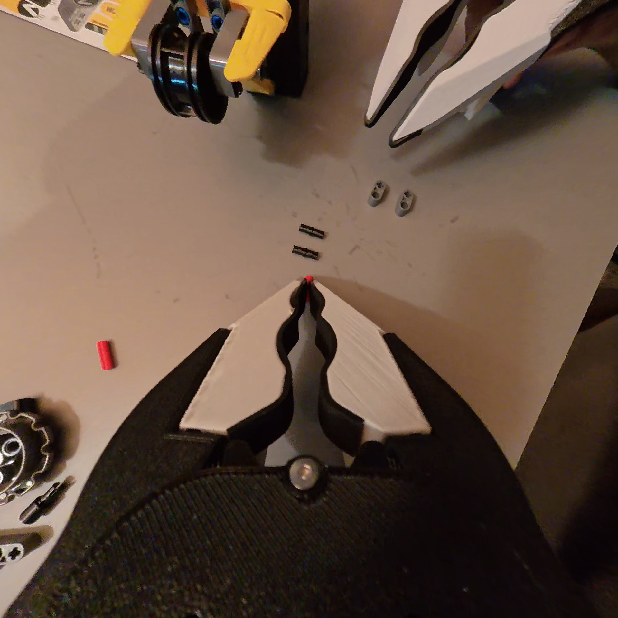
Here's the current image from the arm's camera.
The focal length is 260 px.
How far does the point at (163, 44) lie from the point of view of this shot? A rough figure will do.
Maybe 10 cm.

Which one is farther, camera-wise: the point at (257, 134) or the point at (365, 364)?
That would be the point at (257, 134).

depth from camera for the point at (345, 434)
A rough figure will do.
7 cm.

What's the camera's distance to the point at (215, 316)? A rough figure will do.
Estimated at 15 cm.

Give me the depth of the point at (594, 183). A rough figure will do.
It's roughly 19 cm from the lens.

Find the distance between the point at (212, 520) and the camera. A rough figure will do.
Estimated at 5 cm.

